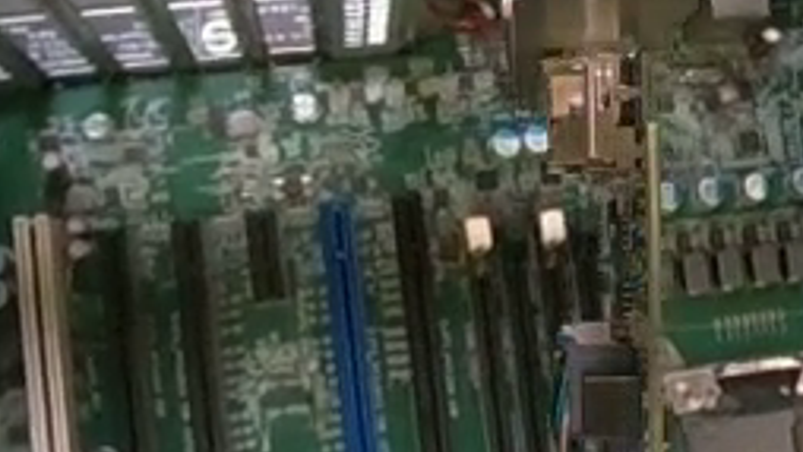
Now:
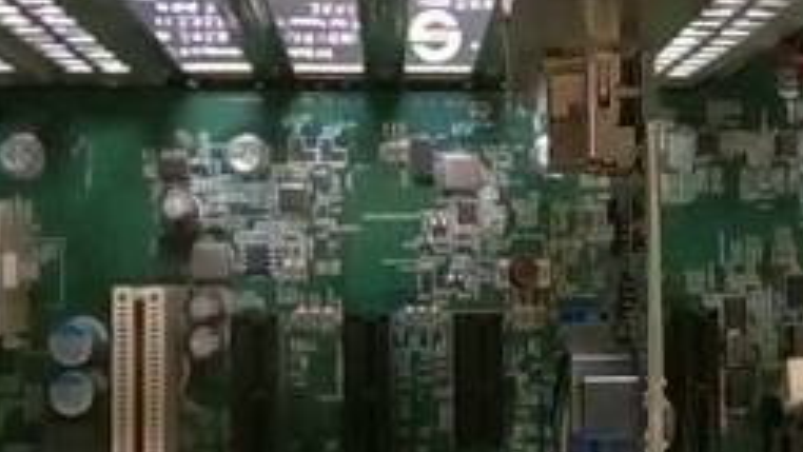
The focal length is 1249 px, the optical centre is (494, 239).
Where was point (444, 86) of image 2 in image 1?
[228, 69]
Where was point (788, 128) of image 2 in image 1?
[467, 71]
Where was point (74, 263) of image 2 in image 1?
out of view
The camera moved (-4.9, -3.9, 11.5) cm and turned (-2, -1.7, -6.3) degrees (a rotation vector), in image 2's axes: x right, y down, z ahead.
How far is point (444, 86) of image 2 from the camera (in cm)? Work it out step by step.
Same point in image 1: (228, 69)
Lens distortion: small
With the camera's turn undone = (228, 69) rotated by (2, 1.7, 6.3) degrees = (288, -1)
Disparity in x = 288 - 444 = -156 px
Pixels from centre = 288 - 494 = -206 px
Depth = (focal length * move right - pixels from centre * move ahead) / disparity = (1249 * (-4.9) - (-206) * 11.5) / (-156) = (-6120.1 - (-2369)) / (-156) = -3751.1 / (-156) = 24.0 cm
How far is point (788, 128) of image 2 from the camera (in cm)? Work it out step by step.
Same point in image 1: (467, 71)
Lens distortion: small
With the camera's turn undone = (467, 71) rotated by (2, 1.7, 6.3) degrees = (525, 27)
Disparity in x = 525 - 788 = -263 px
Pixels from centre = 525 - 494 = 31 px
Depth = (focal length * move right - pixels from centre * move ahead) / disparity = (1249 * (-4.9) - 31 * 11.5) / (-263) = (-6120.1 - 356.5) / (-263) = -6476.6 / (-263) = 24.6 cm
